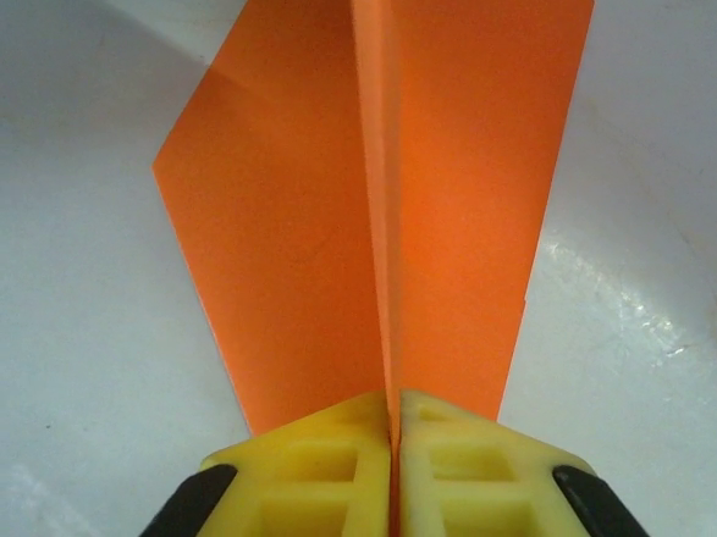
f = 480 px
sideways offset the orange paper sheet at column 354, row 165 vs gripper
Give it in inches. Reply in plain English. Relative to the jaws, the side-to-side position of the orange paper sheet at column 354, row 165 is 0.4 inches left.
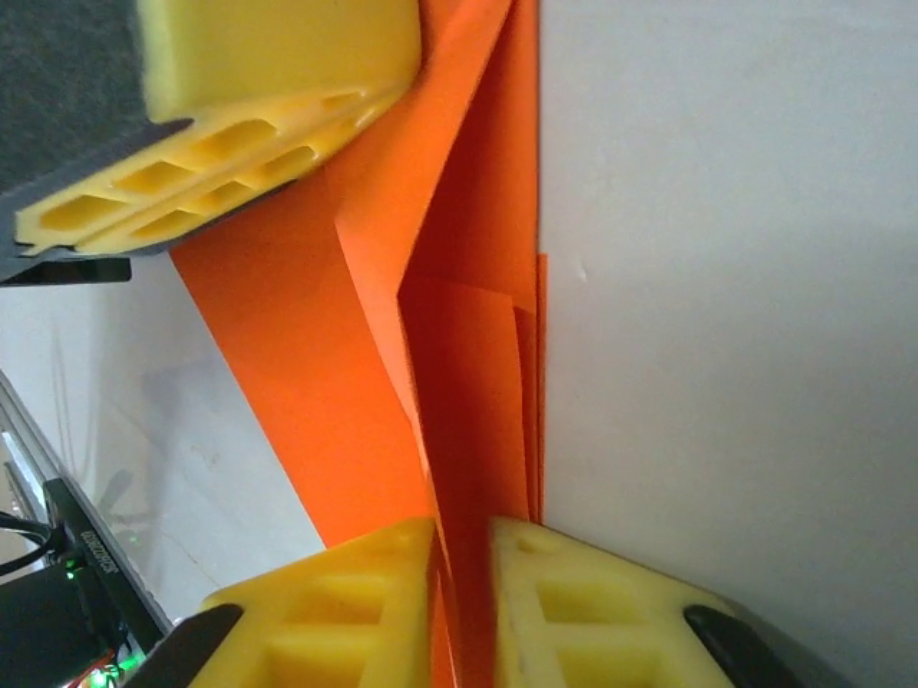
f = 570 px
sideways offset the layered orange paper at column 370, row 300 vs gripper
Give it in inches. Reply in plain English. Relative to the jaws, the side-to-side position of the layered orange paper at column 370, row 300 is 0.7 inches left.
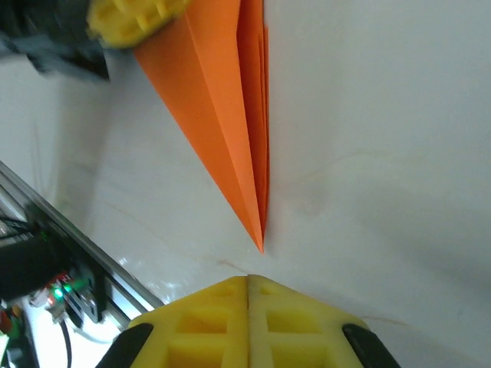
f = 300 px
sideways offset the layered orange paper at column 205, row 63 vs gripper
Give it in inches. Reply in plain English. Relative to the jaws, the side-to-side position of the layered orange paper at column 205, row 63 is 0.8 inches left.
